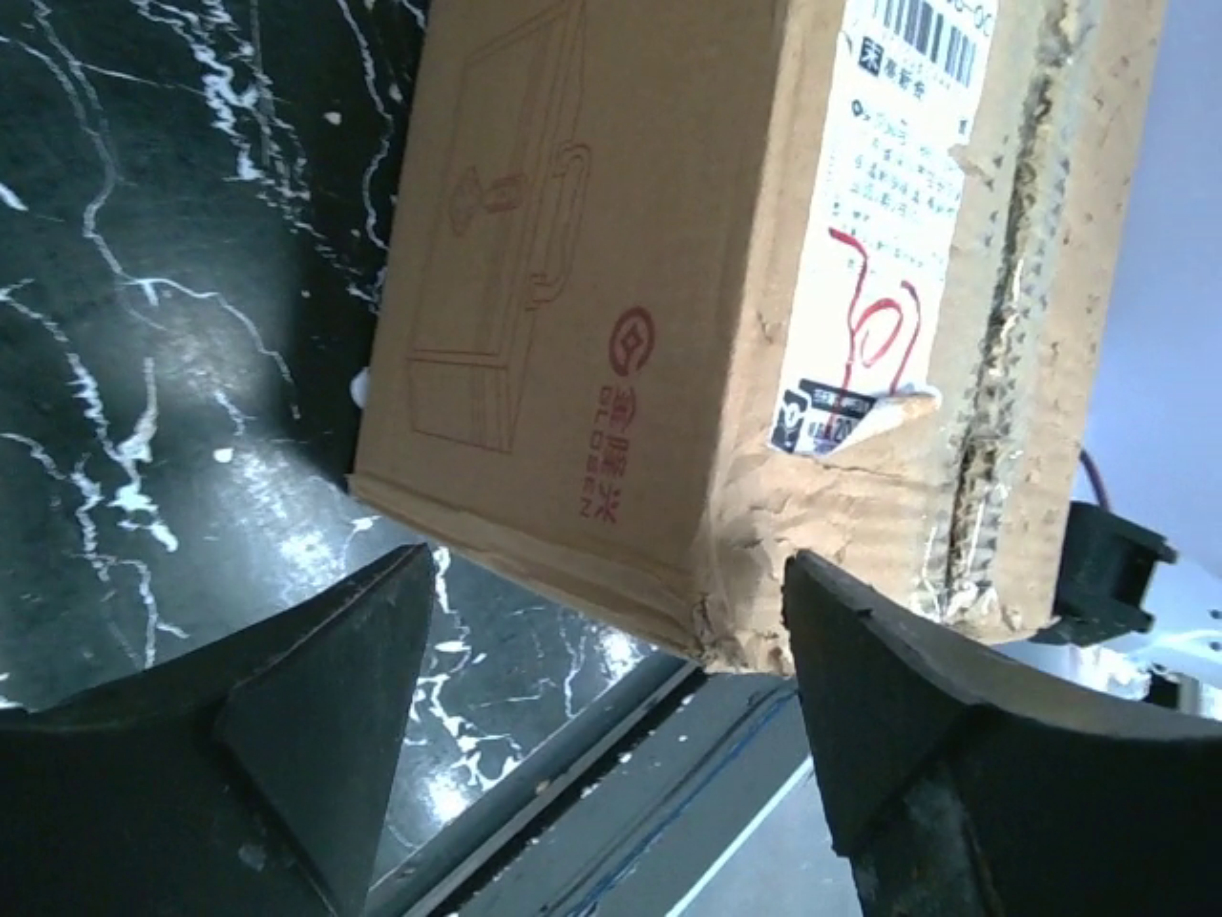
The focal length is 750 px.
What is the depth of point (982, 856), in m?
0.069
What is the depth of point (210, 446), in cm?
25.5
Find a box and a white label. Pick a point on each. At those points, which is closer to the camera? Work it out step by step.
Box: pixel (749, 281), depth ≈ 13.9 cm
White label: pixel (909, 56), depth ≈ 16.0 cm
Compare the depths: 13.9 < 16.0
Closer: box
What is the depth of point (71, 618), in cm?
23.6
